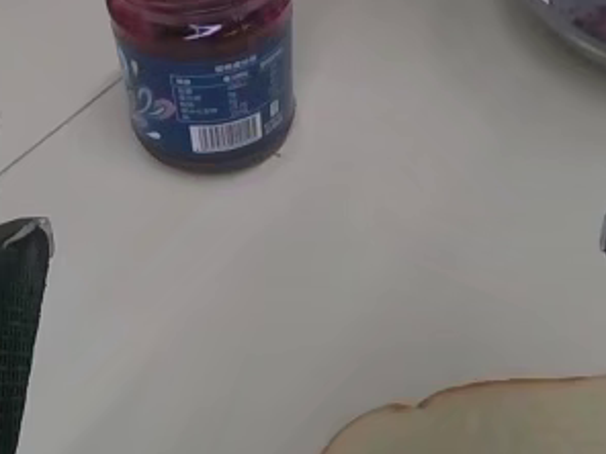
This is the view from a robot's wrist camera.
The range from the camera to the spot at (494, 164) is 28cm.
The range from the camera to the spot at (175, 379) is 23cm.
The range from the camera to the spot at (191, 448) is 22cm.
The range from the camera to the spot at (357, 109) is 30cm.
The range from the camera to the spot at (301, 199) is 27cm.
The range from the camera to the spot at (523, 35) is 32cm.
